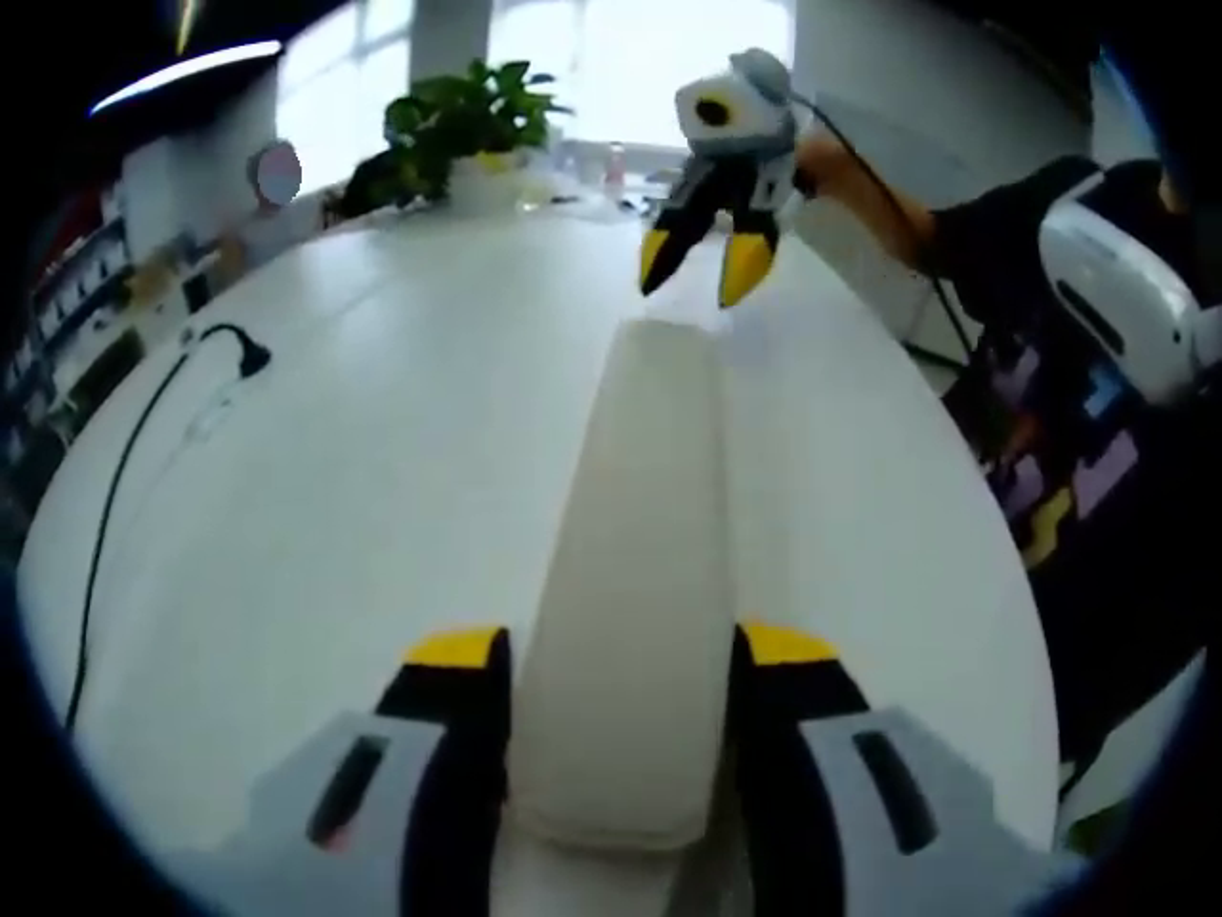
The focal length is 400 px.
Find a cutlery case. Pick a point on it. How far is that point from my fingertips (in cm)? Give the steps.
Where the fingertips would meet: pixel (613, 608), depth ≈ 12.4 cm
Cutlery case: pixel (631, 612), depth ≈ 10.2 cm
Ahead = object depth − fingertip depth = 10.2 − 12.4 = -2.2 cm
Right of the fingertips ≈ 0.5 cm
Down from the fingertips ≈ -0.8 cm
Distance = √(ahead² + right² + down²) = √((-2.2)² + 0.5² + (-0.8)²) = 2.4 cm
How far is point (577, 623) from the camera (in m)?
0.099
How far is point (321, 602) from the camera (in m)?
0.119
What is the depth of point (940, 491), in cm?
18.1
